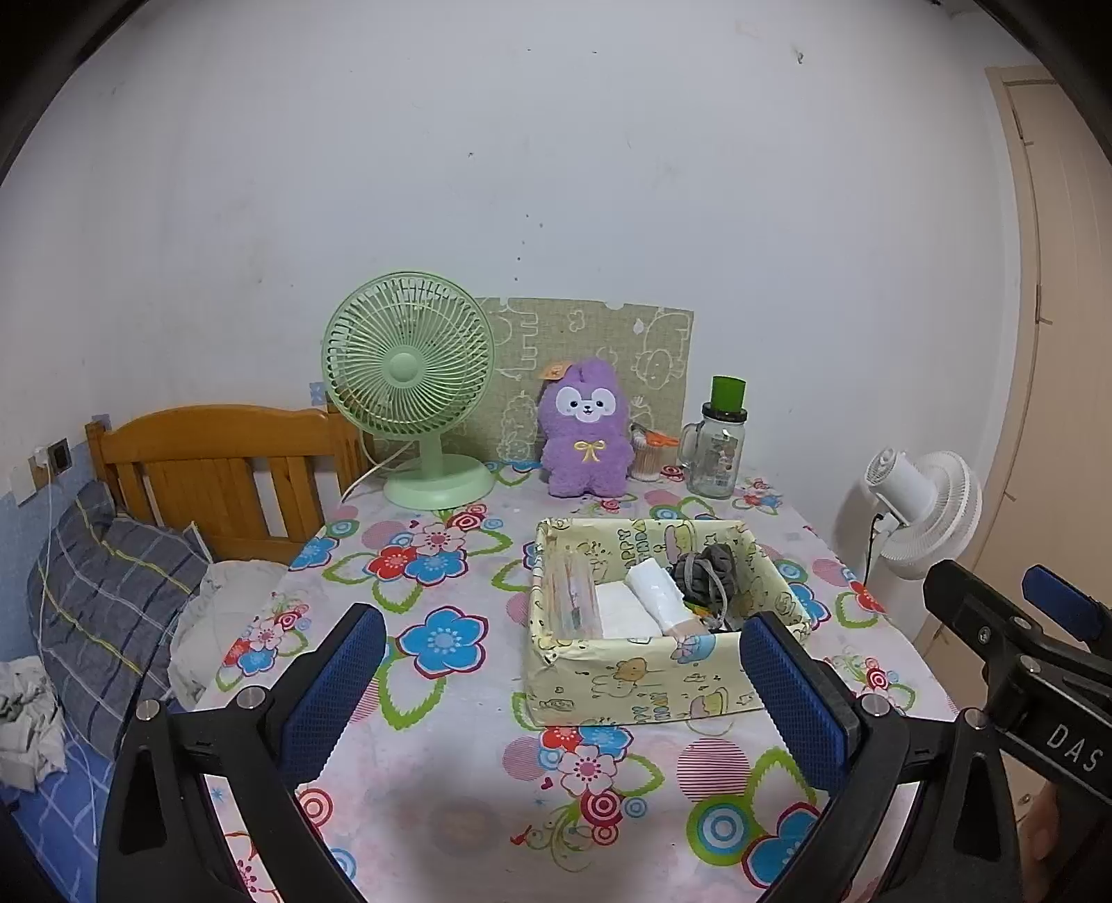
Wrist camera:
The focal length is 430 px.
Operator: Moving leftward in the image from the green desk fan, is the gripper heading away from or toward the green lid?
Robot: away from
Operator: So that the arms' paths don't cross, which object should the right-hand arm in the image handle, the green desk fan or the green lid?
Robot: the green lid
